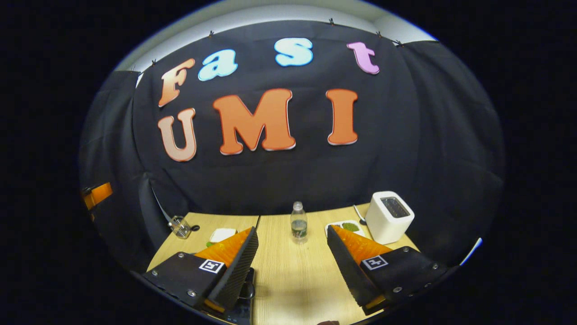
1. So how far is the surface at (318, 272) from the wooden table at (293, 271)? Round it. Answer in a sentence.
Between the surface at (318, 272) and the wooden table at (293, 271), the distance is 3 in.
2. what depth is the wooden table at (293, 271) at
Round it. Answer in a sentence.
The estimated depth of the wooden table at (293, 271) from the camera is 14 in.
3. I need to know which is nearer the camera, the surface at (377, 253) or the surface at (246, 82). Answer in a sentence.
Of the two, the surface at (377, 253) and the surface at (246, 82), the one nearest the camera is the surface at (377, 253).
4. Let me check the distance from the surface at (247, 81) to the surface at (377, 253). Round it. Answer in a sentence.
The surface at (247, 81) and the surface at (377, 253) are 27 in apart.
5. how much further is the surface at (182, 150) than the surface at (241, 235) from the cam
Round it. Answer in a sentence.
The surface at (182, 150) is more remote from the camera than the surface at (241, 235) by 19 in.
